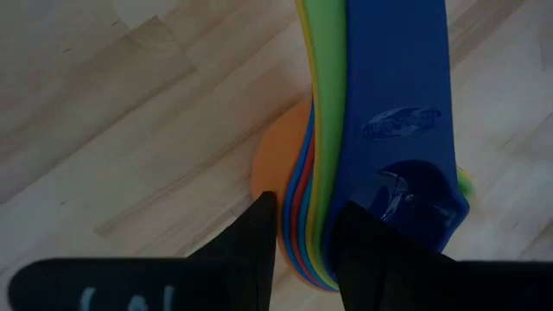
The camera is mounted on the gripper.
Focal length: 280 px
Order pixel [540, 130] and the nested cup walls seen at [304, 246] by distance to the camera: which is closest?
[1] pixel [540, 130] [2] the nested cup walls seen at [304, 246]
[2]

